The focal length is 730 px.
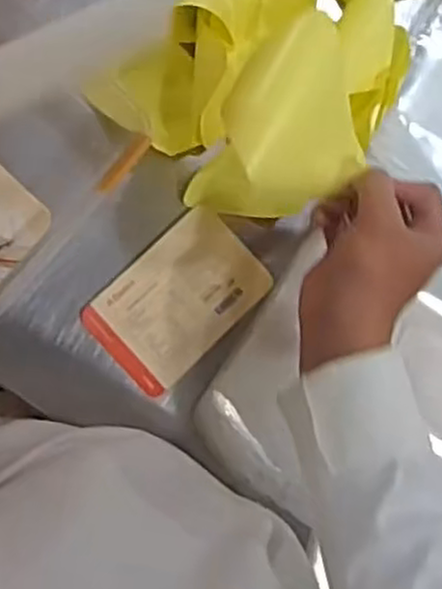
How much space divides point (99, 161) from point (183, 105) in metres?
0.078

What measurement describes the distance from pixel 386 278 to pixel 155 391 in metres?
0.196

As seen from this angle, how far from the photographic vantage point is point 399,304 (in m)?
0.457

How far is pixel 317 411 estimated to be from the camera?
0.444 meters

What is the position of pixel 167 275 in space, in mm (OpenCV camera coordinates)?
(-42, -15, 560)

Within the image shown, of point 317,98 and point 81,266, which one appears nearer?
point 317,98

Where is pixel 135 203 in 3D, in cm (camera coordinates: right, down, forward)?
(-6.5, -7.0, 55.3)

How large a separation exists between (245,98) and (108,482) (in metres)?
0.238

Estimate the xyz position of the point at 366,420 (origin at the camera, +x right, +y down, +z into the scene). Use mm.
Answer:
(76, 65, 433)

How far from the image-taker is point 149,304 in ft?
1.832

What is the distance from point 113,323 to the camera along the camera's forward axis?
1.808ft

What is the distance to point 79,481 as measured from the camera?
16.14 inches

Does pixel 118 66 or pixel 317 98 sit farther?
pixel 118 66

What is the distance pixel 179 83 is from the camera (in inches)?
21.70

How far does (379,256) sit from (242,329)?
0.491 ft

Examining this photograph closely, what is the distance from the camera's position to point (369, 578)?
423 mm

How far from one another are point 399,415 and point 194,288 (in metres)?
0.187

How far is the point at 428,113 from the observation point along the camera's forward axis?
0.585 m

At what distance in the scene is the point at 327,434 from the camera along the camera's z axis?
438mm

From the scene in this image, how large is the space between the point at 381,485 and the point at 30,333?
265 millimetres
